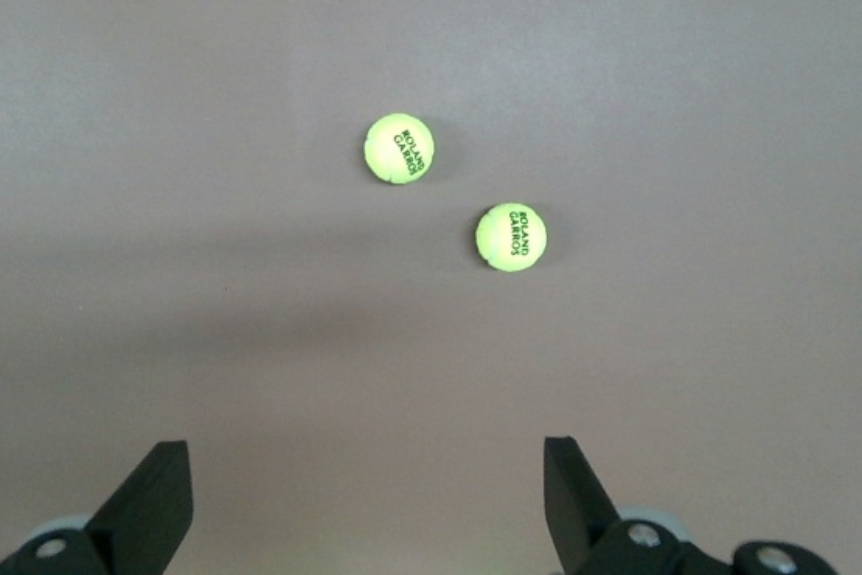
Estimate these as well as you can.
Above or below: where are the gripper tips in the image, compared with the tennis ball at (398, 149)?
Below.
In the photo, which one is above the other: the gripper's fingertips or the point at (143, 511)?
The gripper's fingertips.
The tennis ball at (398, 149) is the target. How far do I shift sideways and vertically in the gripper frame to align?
6 mm to the right / 88 mm up.
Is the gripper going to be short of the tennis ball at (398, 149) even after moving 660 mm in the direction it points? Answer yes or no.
No.
